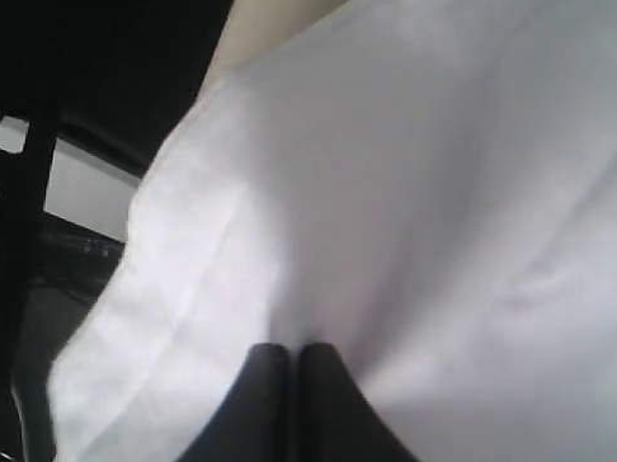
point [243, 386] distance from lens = 9.8 centimeters.
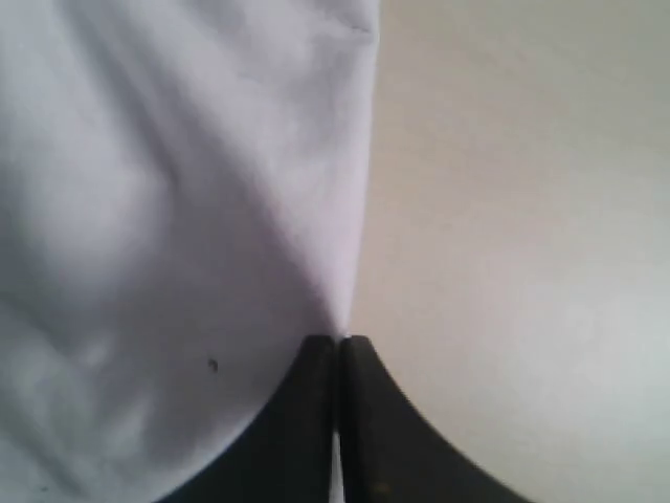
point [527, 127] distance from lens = 17.8 centimeters.
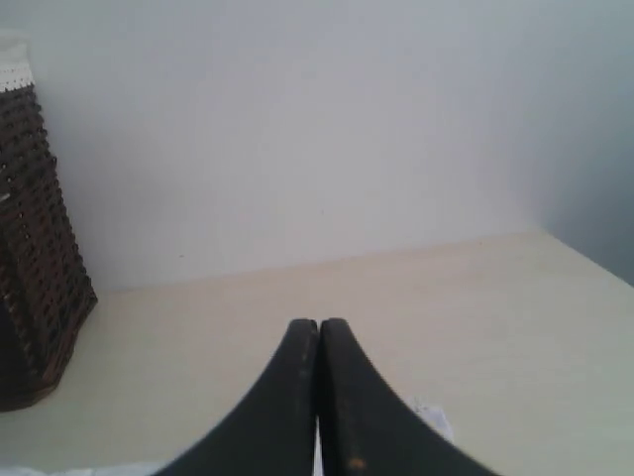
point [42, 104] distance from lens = 58.0 centimeters.
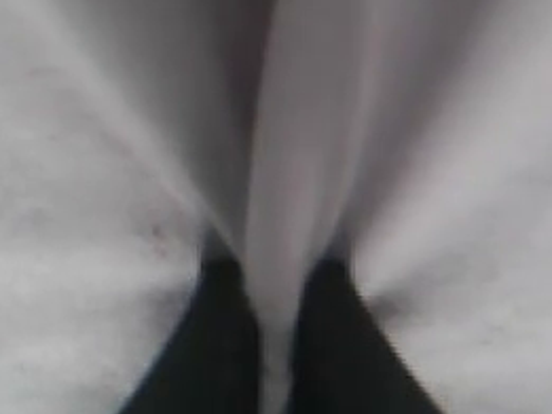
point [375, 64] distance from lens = 9.9 centimeters.
